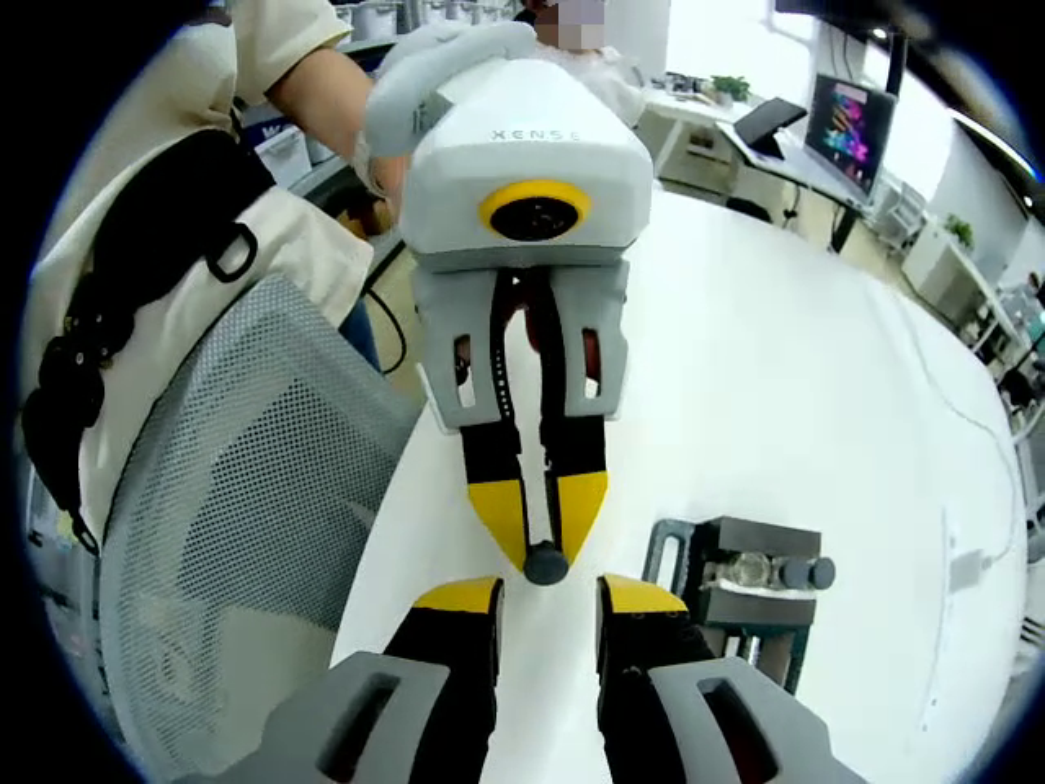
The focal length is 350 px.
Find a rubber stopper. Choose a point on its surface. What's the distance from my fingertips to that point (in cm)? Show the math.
Where the fingertips would meet: pixel (551, 572), depth ≈ 12.5 cm
Rubber stopper: pixel (547, 565), depth ≈ 12.8 cm
Ahead = object depth - fingertip depth = 12.8 - 12.5 = 0.3 cm
Right of the fingertips ≈ -0.1 cm
Down from the fingertips ≈ -0.2 cm
Straight-line distance = √(ahead² + right² + down²) = √(0.3² + (-0.1)² + (-0.2)²) = 0.4 cm
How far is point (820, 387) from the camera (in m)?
0.264
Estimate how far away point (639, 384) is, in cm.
26.9
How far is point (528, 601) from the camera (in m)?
0.193
